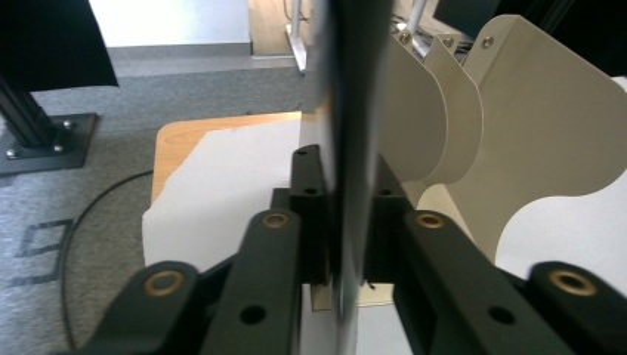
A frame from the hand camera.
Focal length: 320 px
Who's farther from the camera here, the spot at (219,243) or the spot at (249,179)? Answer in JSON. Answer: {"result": "spot at (249,179)"}
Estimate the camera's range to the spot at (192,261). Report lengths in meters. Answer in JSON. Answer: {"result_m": 0.269}
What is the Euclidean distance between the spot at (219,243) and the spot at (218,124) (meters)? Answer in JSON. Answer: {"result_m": 0.180}
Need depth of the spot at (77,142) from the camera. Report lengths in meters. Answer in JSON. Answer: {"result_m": 1.193}
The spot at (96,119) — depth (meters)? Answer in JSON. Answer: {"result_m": 1.309}
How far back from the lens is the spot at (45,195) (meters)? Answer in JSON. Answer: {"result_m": 1.052}
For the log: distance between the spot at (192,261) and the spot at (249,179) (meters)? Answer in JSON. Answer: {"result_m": 0.100}
